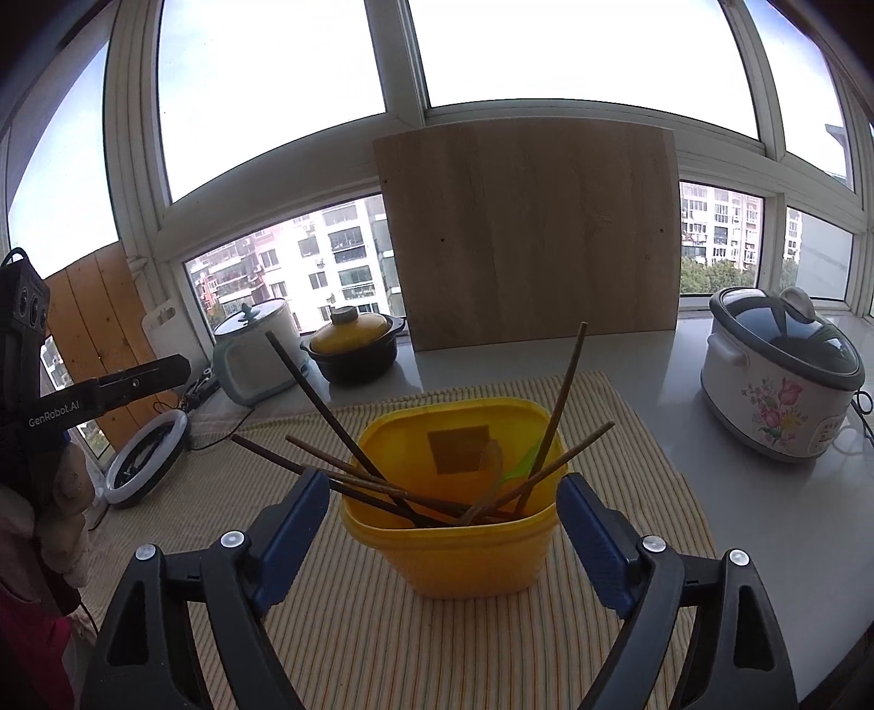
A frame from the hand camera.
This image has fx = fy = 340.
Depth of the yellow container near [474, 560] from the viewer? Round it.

I'd say 18 cm.

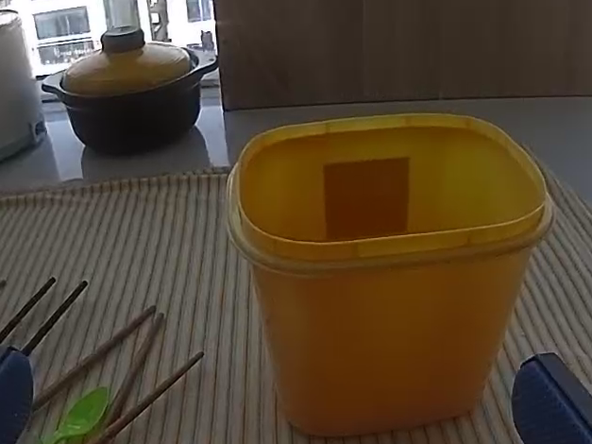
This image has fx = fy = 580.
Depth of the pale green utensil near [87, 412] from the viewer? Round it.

I'd say 31 cm.

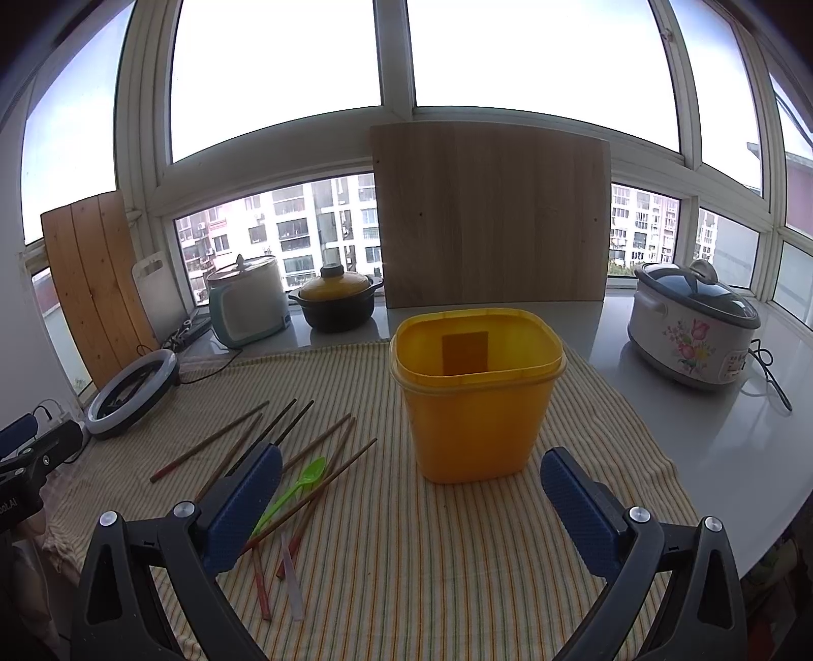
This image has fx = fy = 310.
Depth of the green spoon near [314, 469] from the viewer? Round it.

I'd say 31 cm.

